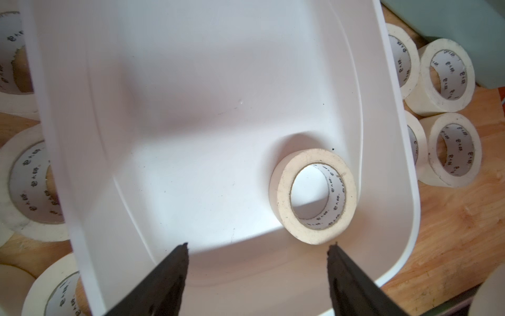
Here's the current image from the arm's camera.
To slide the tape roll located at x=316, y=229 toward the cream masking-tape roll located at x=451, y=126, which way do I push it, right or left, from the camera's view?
right
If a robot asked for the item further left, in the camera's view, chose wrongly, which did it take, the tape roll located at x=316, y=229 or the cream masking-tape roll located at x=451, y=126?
the cream masking-tape roll
